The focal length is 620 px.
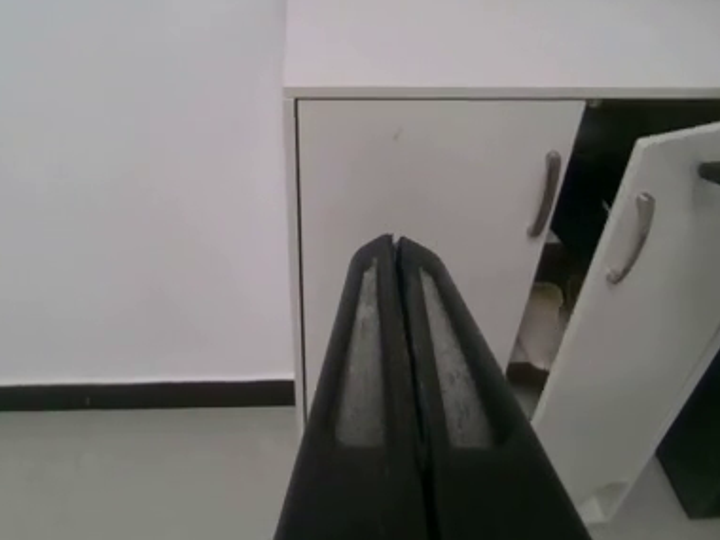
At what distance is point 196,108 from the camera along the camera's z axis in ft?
2.968

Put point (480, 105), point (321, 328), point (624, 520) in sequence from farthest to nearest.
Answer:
point (624, 520) > point (321, 328) > point (480, 105)

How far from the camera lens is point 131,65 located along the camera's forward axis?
85.9 centimetres

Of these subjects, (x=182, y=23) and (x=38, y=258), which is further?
(x=38, y=258)

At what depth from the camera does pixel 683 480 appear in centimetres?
120.4

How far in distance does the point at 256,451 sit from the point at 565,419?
65.8cm

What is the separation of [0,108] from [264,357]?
2.117 feet

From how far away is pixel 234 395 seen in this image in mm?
1311

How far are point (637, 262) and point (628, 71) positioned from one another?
20.2 cm

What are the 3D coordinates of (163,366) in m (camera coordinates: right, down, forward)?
(-0.404, 0.198, 1.255)

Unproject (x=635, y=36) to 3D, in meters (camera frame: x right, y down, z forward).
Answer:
(0.307, -0.260, 0.701)

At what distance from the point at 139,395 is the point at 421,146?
3.070ft

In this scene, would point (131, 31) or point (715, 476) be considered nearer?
point (131, 31)

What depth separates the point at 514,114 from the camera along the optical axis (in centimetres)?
60.4

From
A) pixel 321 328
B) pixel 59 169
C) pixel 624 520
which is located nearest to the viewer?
pixel 321 328

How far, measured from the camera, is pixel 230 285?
1128mm

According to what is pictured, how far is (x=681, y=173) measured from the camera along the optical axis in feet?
2.037

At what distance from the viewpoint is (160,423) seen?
1296mm

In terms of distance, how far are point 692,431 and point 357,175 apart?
3.031 ft

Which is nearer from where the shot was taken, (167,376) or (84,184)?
(84,184)

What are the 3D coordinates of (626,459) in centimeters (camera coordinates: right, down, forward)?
(44.4, 31.7, 103.6)

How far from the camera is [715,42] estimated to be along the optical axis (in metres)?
0.702

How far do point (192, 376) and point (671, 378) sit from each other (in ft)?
2.925
